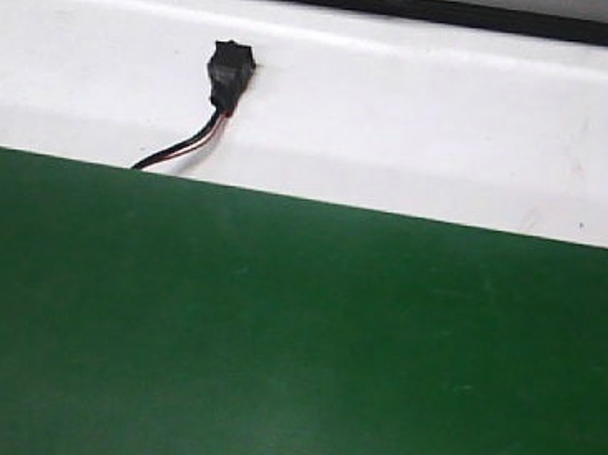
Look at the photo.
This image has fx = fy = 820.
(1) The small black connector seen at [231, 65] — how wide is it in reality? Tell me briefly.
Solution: Best guess: 22 mm.
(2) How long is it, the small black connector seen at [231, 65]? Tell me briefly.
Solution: Best guess, 37 mm.
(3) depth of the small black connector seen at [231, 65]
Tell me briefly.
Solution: Looks like 440 mm.
